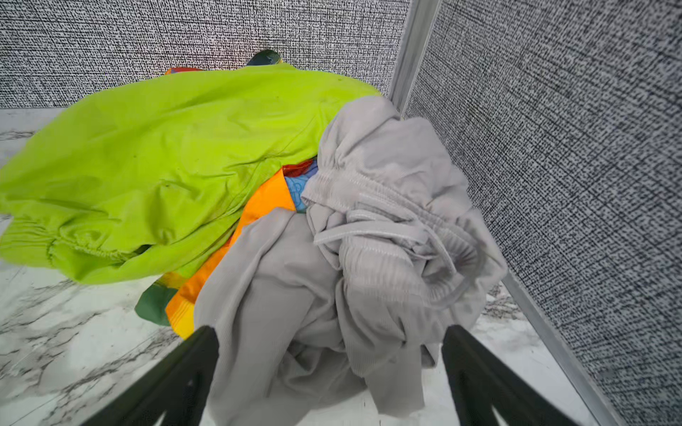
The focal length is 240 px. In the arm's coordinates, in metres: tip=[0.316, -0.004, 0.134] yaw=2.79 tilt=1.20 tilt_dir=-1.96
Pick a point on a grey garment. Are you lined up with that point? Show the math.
Grey garment: at (295, 295)
Where the gripper would land if it went straight down: (319, 378)
Error right in the image ≈ -0.019 m
Error up in the image ≈ 0.044 m
Image right, in the arm's axes = (cos(yaw), sin(yaw)) = (cos(2.79), sin(2.79)) = (-0.939, 0.344)
Image up, in the arm's axes = (-sin(yaw), cos(yaw)) = (-0.344, -0.939)
Move = error right × image right + error up × image up = -0.019 × (-0.939, 0.344) + 0.044 × (-0.344, -0.939) = (0.003, -0.048) m
Target = tip + move = (0.316, -0.004) + (0.003, -0.048) = (0.319, -0.052) m
Distance to move = √(0.003² + (-0.048)²) = 0.048 m
Lined up (within 0.02 m)? 0.048 ≥ 0.02, so no
